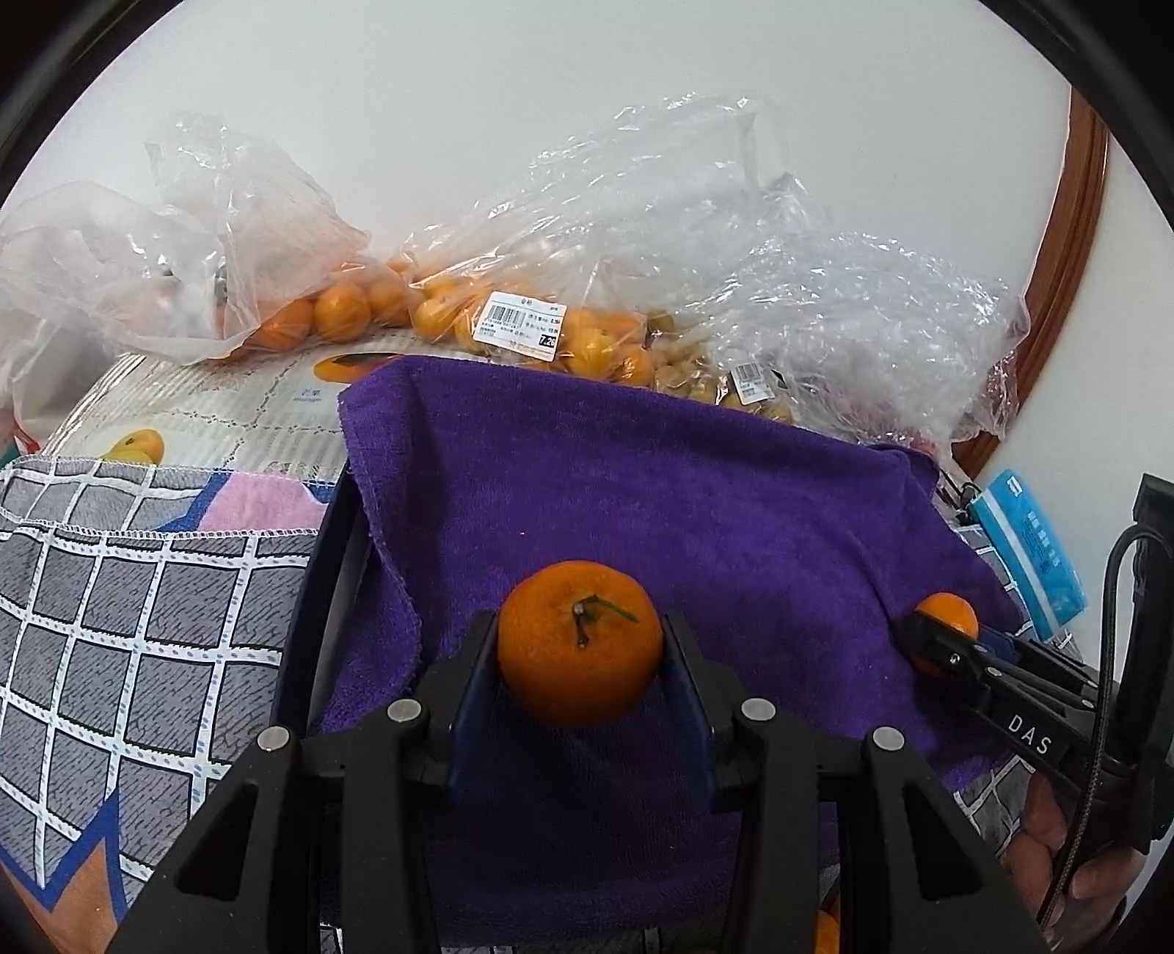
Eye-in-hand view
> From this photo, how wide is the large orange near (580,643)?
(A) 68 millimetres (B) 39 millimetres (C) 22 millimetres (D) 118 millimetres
(B)
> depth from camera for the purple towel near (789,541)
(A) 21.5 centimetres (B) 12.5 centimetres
(A)
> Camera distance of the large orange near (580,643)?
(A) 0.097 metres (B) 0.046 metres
(A)
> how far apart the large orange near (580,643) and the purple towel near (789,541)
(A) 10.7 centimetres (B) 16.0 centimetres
(B)
